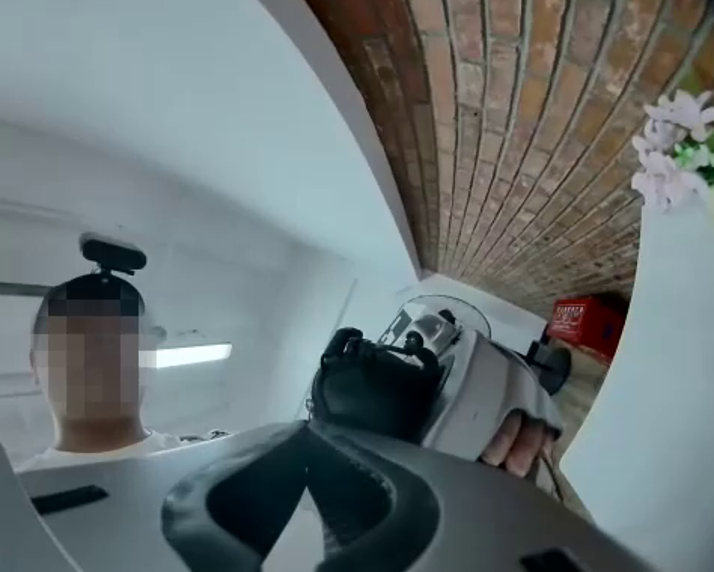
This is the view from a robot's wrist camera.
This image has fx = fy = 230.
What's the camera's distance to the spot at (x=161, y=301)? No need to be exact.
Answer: around 5 ft
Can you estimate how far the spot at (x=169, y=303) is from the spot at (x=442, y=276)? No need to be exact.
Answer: around 9 ft
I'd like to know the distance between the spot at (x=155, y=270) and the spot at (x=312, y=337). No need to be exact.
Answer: around 6 ft
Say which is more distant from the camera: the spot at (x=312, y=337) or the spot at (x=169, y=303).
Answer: the spot at (x=312, y=337)
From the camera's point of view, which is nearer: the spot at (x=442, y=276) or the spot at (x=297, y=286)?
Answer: the spot at (x=442, y=276)
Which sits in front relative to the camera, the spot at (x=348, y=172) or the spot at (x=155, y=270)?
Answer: the spot at (x=348, y=172)
